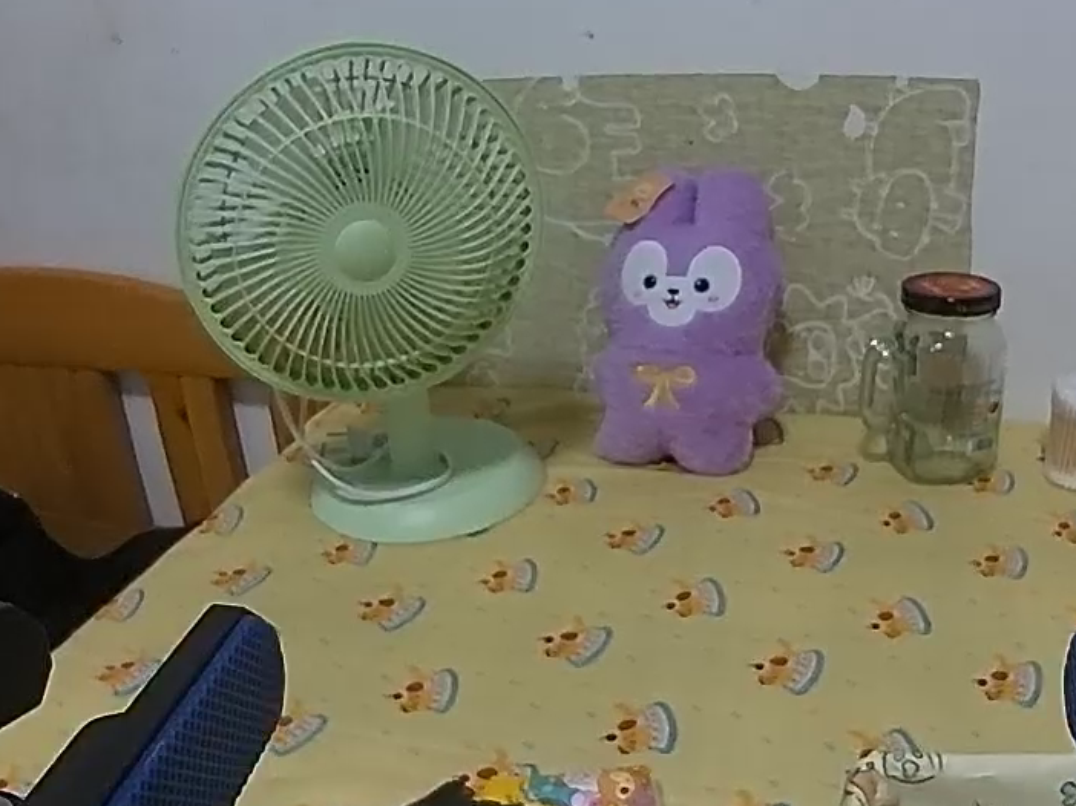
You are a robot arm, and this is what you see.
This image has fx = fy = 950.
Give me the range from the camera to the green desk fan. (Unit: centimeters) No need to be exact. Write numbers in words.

fifty centimetres

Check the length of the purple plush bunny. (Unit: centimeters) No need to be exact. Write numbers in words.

twenty-two centimetres

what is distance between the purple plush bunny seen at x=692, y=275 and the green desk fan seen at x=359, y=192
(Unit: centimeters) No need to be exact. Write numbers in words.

twenty-seven centimetres

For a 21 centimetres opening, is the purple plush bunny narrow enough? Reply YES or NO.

YES

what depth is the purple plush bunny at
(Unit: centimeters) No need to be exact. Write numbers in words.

sixty-eight centimetres

